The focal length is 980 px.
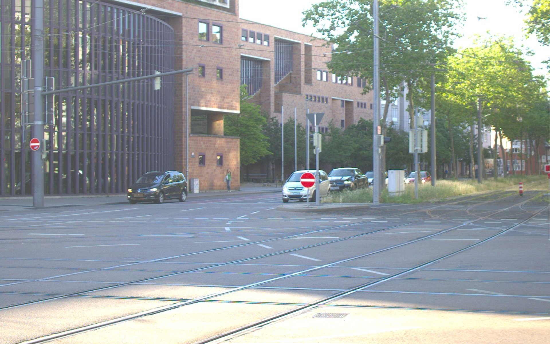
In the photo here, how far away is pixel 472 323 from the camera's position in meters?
10.3

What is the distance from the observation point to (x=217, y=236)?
2449 cm

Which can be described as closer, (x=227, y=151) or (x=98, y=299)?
(x=98, y=299)

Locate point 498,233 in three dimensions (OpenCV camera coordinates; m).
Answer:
(5.65, 1.62, 24.61)

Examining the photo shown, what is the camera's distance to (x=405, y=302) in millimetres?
11897

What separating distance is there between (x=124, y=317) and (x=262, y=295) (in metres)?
2.44

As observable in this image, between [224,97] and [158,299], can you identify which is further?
[224,97]

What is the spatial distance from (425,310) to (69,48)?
4816cm

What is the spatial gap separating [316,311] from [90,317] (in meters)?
2.54

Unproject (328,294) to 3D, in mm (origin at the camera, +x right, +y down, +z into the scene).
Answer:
(724, 1629, 12738)

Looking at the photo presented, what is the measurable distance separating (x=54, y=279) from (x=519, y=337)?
7.88 m

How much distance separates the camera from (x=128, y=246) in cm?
2113

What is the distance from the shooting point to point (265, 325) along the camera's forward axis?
10216mm

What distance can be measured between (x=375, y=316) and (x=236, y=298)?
229 centimetres

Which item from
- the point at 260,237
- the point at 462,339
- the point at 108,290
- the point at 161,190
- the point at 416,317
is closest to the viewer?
the point at 462,339

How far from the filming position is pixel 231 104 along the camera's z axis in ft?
249

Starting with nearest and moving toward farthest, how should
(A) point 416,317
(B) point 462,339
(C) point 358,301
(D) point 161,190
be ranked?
(B) point 462,339 → (A) point 416,317 → (C) point 358,301 → (D) point 161,190

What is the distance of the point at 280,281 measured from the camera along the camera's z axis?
565 inches

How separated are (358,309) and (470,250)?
29.6 feet

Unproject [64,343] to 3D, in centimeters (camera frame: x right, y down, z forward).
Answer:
(-197, 164, 927)

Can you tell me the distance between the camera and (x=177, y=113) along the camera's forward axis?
68364 mm

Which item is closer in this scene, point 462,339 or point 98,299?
point 462,339

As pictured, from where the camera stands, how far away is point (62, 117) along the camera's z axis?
1900 inches
